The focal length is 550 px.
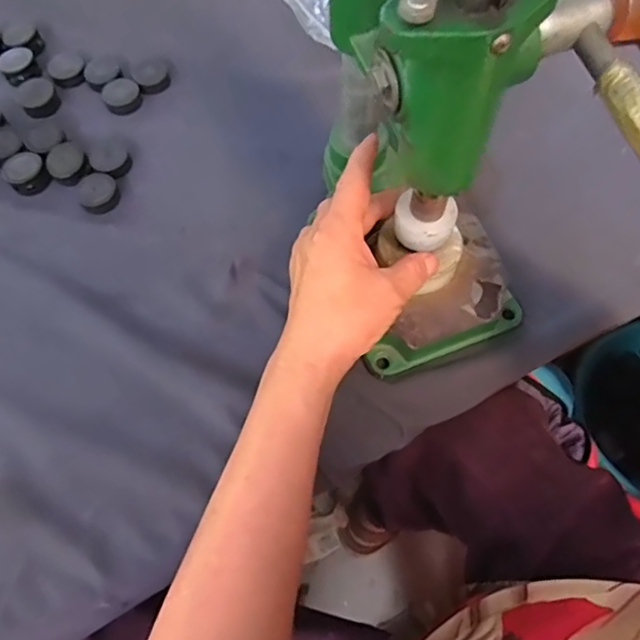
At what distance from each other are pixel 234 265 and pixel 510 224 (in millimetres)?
217

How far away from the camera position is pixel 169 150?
47.7cm

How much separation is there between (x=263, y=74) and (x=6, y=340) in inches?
12.34

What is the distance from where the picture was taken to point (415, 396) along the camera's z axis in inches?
14.84

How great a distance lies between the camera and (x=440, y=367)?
38.4 centimetres

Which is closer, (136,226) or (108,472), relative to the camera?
(108,472)

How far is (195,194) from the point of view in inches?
17.96

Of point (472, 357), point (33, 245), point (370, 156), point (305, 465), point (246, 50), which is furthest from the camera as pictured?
point (246, 50)

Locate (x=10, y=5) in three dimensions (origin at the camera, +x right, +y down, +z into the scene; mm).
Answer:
(-316, -321, 561)

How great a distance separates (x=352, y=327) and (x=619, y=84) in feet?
0.580

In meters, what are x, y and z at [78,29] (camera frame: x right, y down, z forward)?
(-0.241, -0.290, 0.548)

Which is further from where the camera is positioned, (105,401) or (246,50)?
(246,50)

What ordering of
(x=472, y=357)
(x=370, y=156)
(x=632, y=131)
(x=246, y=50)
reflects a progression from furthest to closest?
1. (x=246, y=50)
2. (x=472, y=357)
3. (x=370, y=156)
4. (x=632, y=131)

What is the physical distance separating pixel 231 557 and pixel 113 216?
0.955 feet

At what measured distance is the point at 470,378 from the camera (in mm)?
381

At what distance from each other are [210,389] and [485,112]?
0.813 feet

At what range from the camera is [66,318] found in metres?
0.411

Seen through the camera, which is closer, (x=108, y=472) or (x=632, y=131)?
(x=632, y=131)

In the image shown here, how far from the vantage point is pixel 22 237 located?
0.443 meters

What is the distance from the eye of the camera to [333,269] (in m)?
0.318

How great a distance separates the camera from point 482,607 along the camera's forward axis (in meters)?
0.355

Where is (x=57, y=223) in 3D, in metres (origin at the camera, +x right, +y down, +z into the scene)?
(-0.213, -0.078, 0.445)

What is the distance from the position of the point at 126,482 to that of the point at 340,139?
28.8 cm
